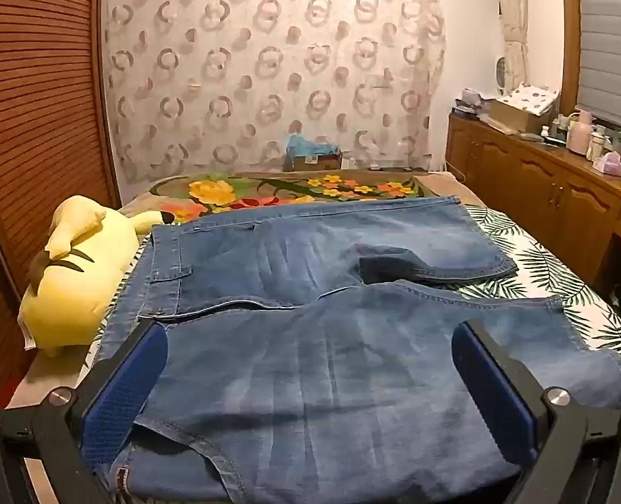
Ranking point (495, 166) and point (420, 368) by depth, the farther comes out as point (495, 166).
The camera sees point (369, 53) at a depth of 5.9 feet.
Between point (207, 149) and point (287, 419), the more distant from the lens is point (207, 149).
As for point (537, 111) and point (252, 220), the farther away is point (537, 111).
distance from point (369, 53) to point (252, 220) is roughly 5.8 feet
